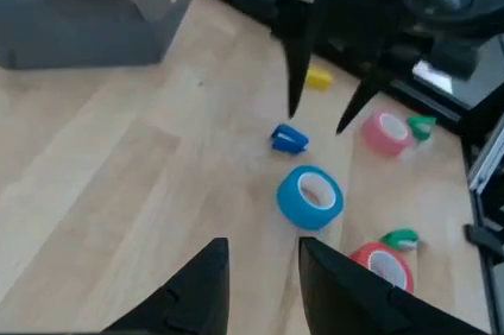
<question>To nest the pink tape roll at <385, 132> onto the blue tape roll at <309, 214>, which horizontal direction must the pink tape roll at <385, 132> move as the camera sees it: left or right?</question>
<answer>left</answer>
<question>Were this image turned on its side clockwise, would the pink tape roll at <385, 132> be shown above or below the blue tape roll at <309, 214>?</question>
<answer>below</answer>
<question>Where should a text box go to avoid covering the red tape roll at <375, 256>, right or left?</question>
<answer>left</answer>
